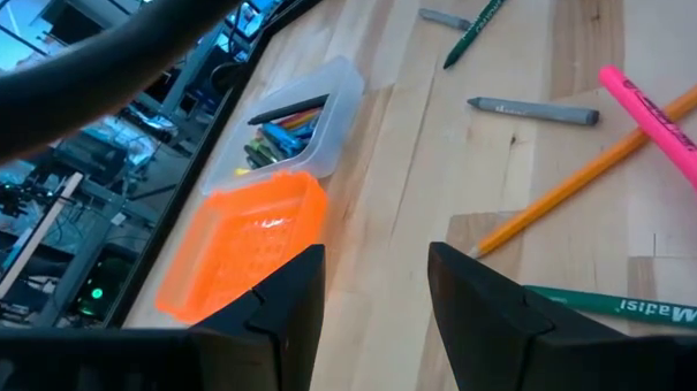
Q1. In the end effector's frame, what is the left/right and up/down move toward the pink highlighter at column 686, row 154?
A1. 5.0 in to the right / 0.8 in up

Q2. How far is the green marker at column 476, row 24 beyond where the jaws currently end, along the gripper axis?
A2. 9.4 in

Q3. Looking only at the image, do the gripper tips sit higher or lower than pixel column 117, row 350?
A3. higher

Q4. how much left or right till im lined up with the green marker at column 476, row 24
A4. 3.8 in to the right

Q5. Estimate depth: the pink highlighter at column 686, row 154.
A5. 5.8 in

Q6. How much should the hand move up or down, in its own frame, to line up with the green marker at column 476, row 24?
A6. 3.3 in up

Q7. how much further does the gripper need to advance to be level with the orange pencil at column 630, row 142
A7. 3.1 in

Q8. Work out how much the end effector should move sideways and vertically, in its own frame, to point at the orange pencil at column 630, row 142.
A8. 5.0 in to the right / 0.8 in up

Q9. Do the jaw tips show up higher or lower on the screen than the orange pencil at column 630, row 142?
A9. lower

